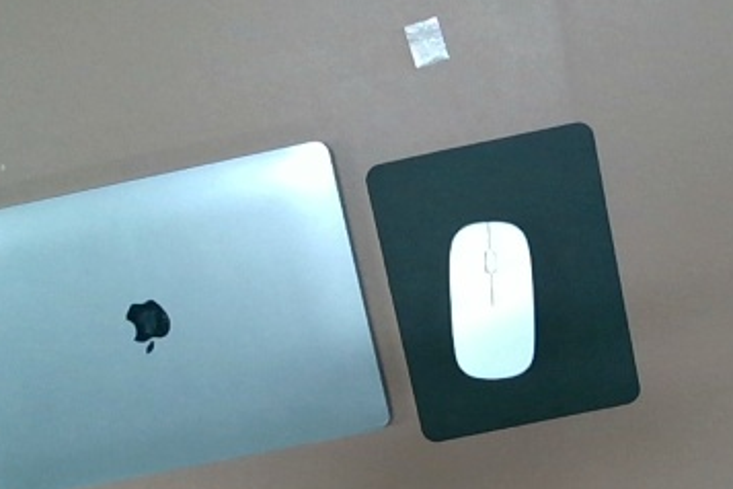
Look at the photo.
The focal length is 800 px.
Which would take less wrapping paper to cover completely, the laptop or the mouse? Answer: the mouse
If the laptop were set centered on the mouse, would some of the mouse still show around it when seen from above? Answer: no
To have a horizontal scan of the image reach the laptop only after the mouse, should it begin at the left or right edge? Answer: right
Which should a helper touch first if told to work through the objects from right to left in this photo, the laptop or the mouse? Answer: the mouse
